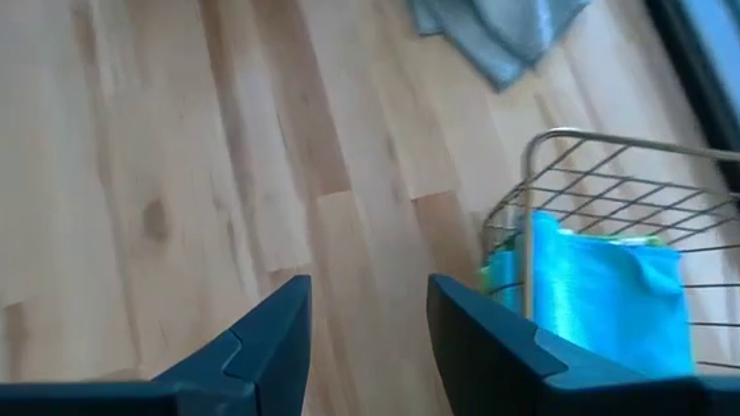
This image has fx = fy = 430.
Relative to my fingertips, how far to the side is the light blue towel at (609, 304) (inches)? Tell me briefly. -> About 7.1 inches right.
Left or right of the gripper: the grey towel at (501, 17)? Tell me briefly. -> Should be right.
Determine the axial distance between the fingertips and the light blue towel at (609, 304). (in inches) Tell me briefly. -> 6.2 inches forward.
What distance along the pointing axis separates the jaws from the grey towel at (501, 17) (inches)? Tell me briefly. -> Close to 12.5 inches.
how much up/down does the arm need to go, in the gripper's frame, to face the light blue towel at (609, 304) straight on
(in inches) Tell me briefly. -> The light blue towel at (609, 304) is 4.0 inches down.
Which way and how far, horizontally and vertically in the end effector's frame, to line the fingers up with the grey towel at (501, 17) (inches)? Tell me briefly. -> Go 5.5 inches right and 3.6 inches up.
